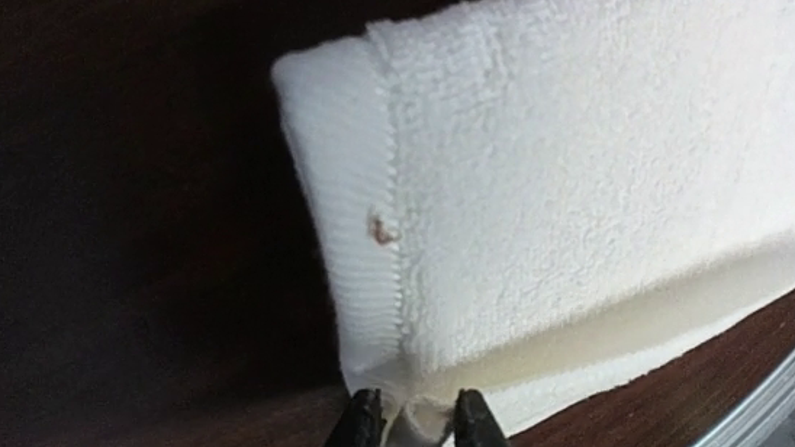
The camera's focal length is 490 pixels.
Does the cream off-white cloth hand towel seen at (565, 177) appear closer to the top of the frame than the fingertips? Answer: Yes
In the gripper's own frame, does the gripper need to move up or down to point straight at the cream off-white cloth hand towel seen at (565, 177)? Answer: Up
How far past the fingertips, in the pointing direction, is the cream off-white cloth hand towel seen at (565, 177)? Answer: 2.4 centimeters
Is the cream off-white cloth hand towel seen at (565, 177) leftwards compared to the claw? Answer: No
